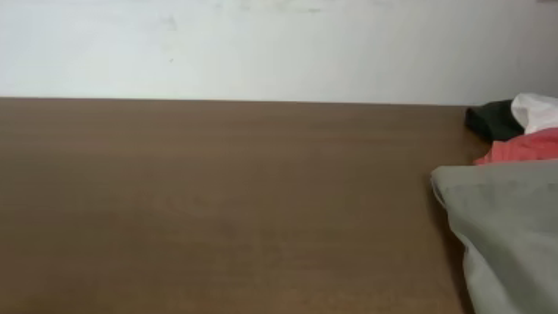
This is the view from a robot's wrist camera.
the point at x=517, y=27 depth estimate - 25.0 inches
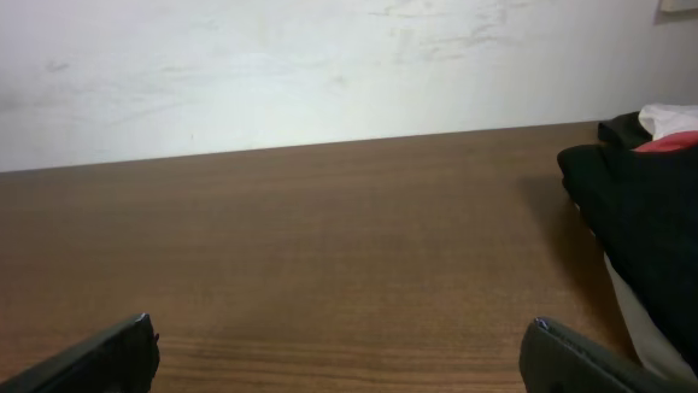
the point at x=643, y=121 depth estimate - 19.9 inches
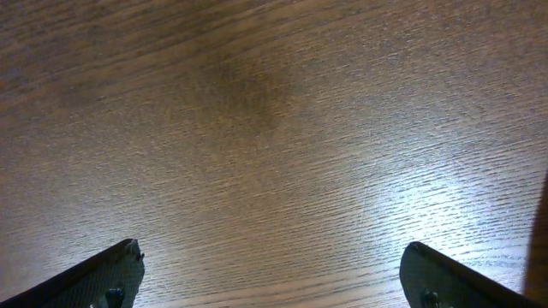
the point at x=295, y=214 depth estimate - 6.7 inches
